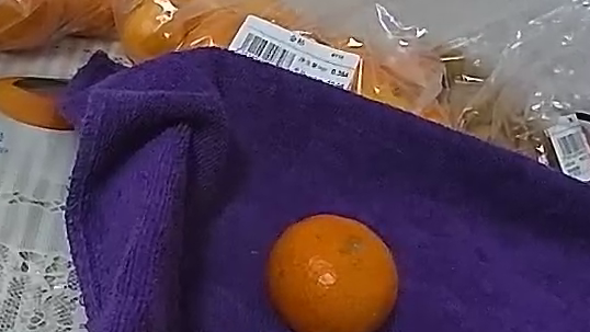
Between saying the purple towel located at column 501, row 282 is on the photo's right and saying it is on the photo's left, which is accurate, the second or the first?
the first
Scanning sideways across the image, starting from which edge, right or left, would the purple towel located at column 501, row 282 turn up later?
left
